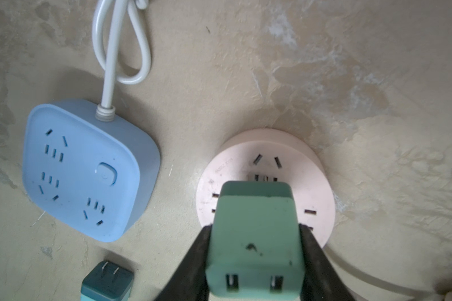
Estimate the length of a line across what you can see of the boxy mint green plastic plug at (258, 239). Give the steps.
Physical span ≈ 3.9 cm
Edge pixels: (210, 237), (300, 242)
Apparent span = sqrt((300 - 210)^2 + (242 - 237)^2) = 90 px
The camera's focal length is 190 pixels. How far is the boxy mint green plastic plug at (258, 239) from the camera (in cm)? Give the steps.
Distance = focal length * physical span / apparent span = 190 * 3.9 / 90 = 8.2 cm
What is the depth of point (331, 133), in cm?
14.6
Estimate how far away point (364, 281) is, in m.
0.176
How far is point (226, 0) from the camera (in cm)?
13.3
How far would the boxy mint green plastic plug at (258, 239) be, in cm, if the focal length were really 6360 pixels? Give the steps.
Distance = focal length * physical span / apparent span = 6360 * 3.9 / 90 = 275.6 cm
